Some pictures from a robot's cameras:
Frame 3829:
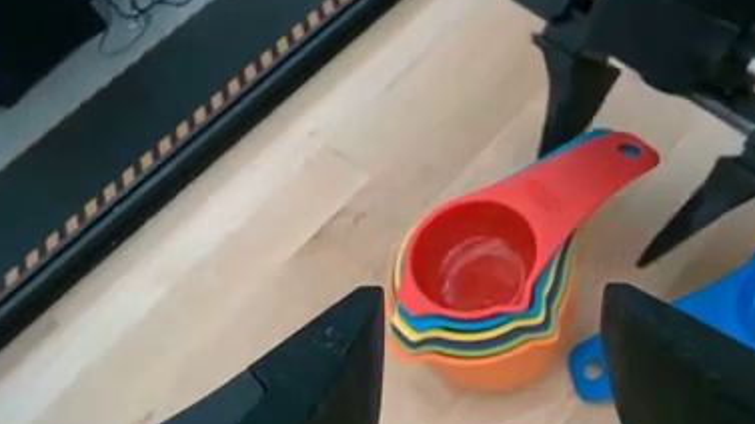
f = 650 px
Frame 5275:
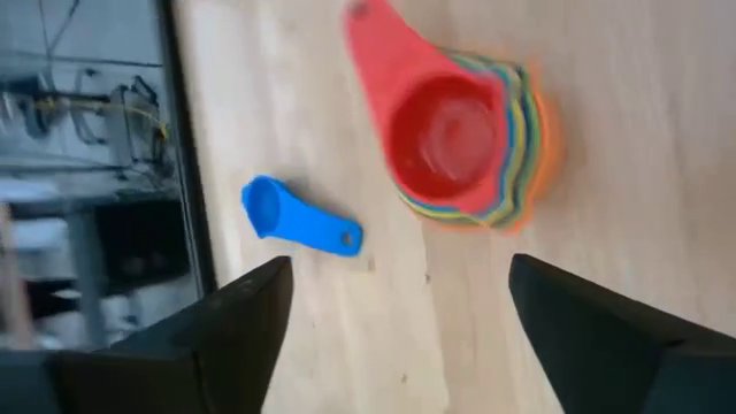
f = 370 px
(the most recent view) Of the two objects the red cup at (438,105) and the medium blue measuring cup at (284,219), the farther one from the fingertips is the medium blue measuring cup.
